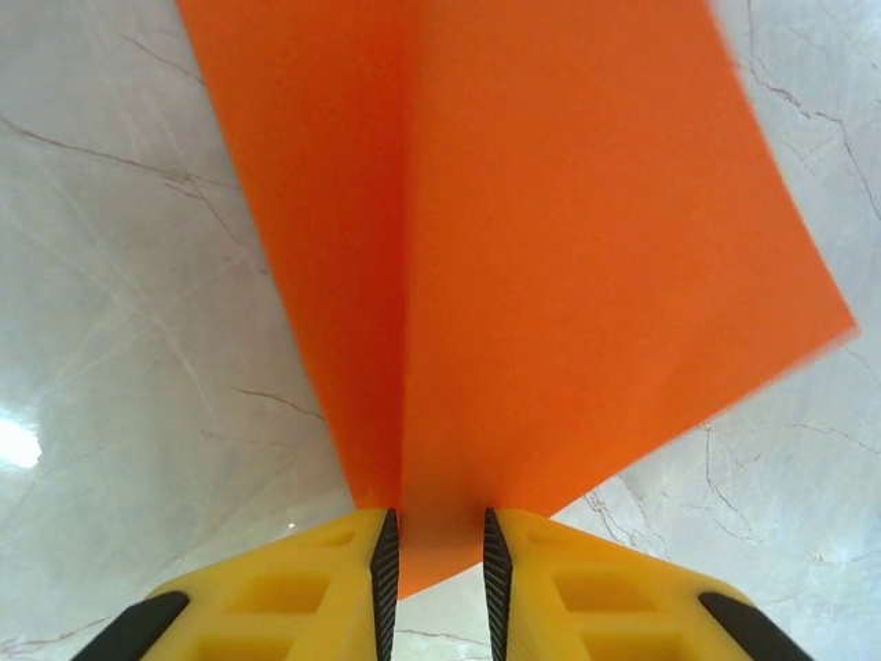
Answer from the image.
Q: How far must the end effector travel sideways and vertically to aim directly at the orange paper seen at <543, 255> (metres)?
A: Right 0.020 meters; up 0.038 meters.
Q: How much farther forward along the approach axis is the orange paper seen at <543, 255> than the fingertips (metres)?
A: ~0.037 meters.
